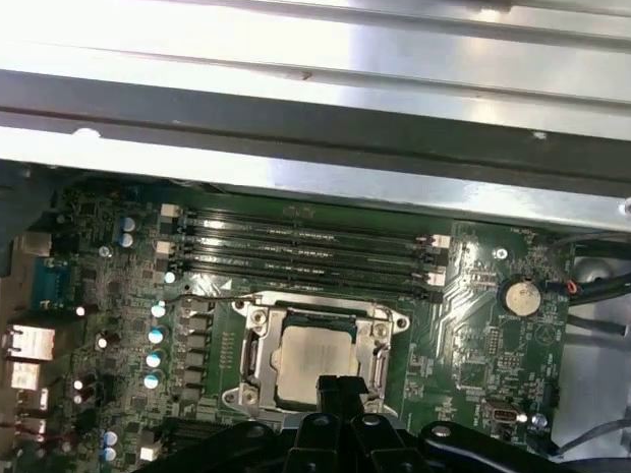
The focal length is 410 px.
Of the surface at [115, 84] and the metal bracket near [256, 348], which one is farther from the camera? the metal bracket near [256, 348]
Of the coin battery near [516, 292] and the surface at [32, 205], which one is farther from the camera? the coin battery near [516, 292]
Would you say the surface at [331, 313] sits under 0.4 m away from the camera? yes
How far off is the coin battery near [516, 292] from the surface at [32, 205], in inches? 10.0 in
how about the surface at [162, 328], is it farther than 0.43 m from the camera no
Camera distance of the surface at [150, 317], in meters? 0.238 m
